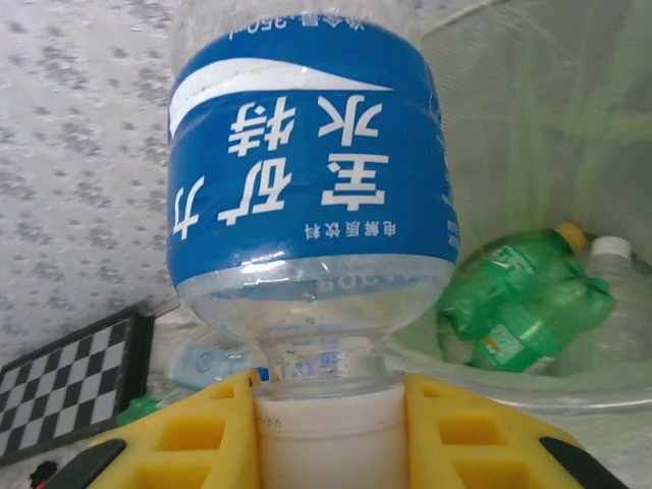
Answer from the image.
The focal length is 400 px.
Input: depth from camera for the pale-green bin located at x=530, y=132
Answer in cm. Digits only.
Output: 33.1
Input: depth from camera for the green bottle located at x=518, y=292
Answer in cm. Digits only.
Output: 37.9
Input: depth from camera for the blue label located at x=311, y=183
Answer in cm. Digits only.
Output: 7.2
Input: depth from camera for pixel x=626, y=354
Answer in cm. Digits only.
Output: 35.4
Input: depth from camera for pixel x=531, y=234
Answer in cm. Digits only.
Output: 43.7
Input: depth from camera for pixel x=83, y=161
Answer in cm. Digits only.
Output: 49.2
